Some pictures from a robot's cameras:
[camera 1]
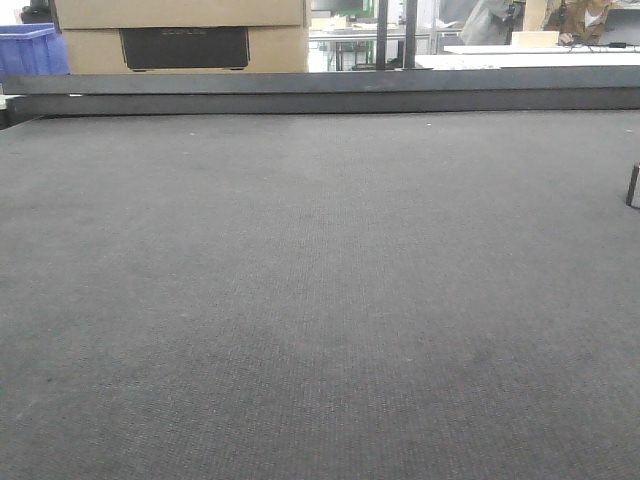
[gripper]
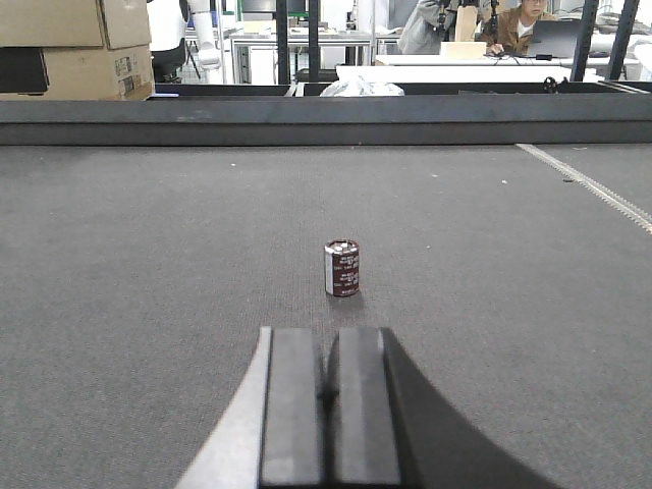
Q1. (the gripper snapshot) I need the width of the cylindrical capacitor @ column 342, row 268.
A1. Around 28 mm, I'd say.

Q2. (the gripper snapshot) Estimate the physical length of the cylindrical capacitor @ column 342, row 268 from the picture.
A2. 49 mm end to end.

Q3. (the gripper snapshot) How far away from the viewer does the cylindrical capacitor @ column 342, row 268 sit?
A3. 419 mm from the camera.

